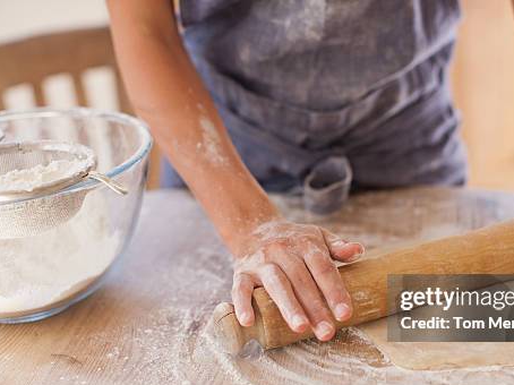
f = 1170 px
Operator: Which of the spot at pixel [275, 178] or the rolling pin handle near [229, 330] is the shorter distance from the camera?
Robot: rolling pin handle near [229, 330]
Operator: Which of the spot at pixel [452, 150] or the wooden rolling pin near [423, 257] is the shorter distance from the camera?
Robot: wooden rolling pin near [423, 257]
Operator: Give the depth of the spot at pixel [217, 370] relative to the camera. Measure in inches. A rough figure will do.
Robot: 37
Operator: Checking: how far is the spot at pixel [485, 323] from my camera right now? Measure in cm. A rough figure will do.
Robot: 97
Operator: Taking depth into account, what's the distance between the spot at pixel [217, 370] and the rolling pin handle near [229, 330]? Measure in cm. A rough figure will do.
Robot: 3
